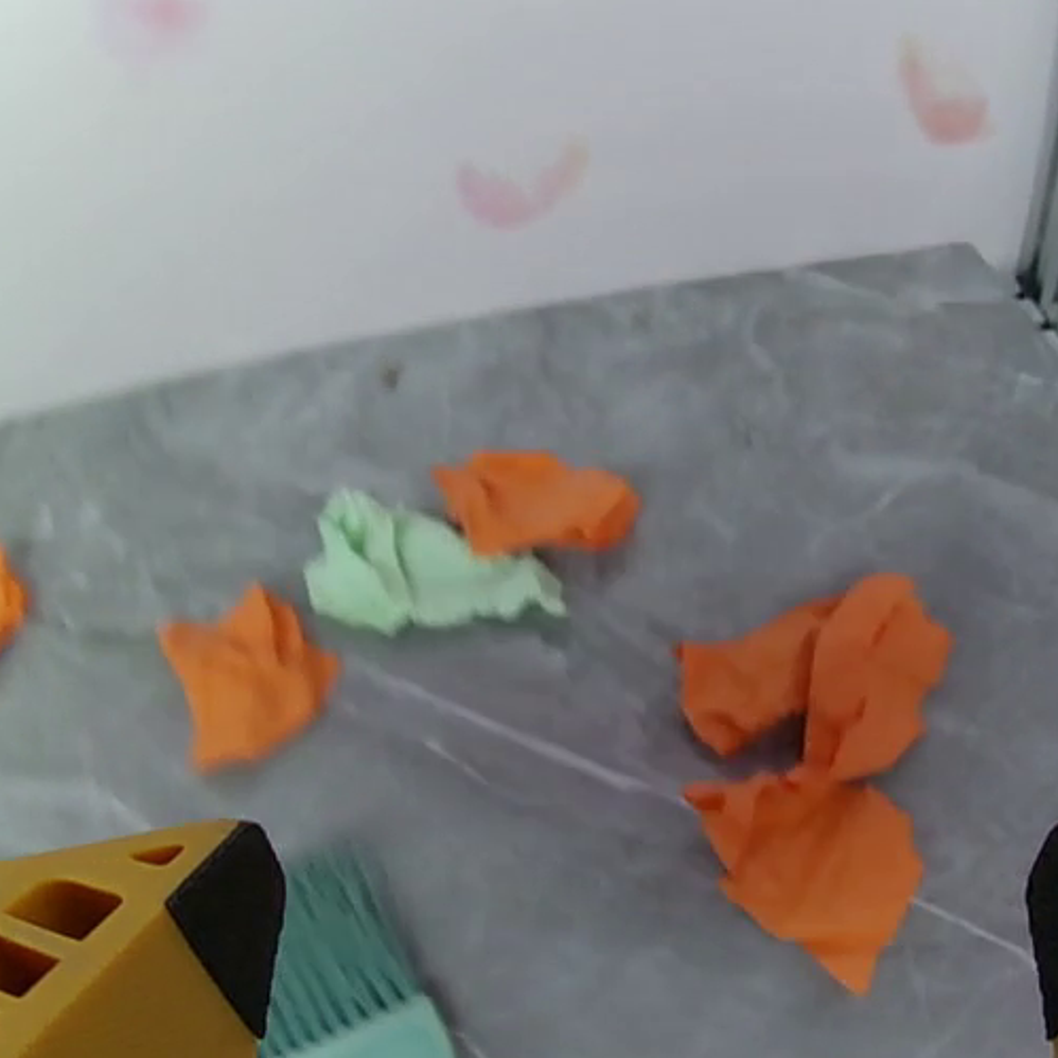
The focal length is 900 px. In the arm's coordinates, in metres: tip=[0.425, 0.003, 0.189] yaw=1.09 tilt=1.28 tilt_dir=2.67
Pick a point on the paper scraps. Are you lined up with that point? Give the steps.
Paper scraps: pixel (810, 664)
Going straight down, the gripper lands at: (686, 1054)
Gap right in the image ≈ 0.045 m
Gap up in the image ≈ 0.128 m
Image right, in the arm's axes = (cos(yaw), sin(yaw)) = (cos(1.09), sin(1.09)) = (0.462, 0.887)
Image up, in the arm's axes = (-sin(yaw), cos(yaw)) = (-0.887, 0.462)
Move = gap right × image right + gap up × image up = 0.045 × (0.462, 0.887) + 0.128 × (-0.887, 0.462) = (-0.093, 0.099) m
New position = tip + move = (0.425, 0.003) + (-0.093, 0.099) = (0.332, 0.102) m
Length of the move = √((-0.093)² + 0.099²) = 0.136 m
Lined up (within 0.02 m)? 0.136 ≥ 0.02, so no
